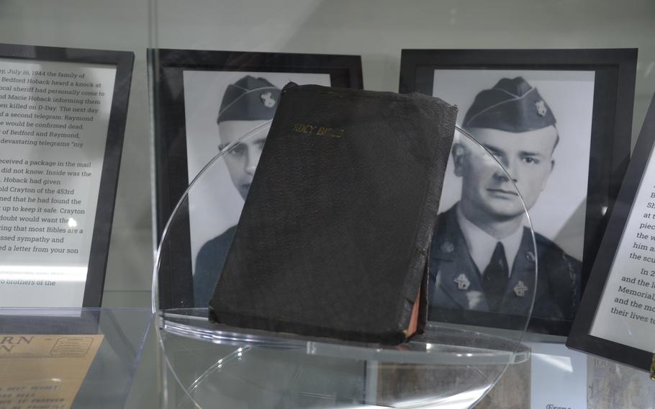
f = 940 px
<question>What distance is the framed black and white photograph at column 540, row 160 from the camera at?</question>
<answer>69.1 centimetres</answer>
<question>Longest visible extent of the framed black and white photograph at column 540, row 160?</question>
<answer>20.2 centimetres</answer>
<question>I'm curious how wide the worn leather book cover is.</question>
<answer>11.8 centimetres</answer>
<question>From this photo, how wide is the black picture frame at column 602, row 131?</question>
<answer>16.9 centimetres</answer>
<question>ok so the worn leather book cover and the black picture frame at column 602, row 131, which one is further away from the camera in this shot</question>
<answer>the black picture frame</answer>
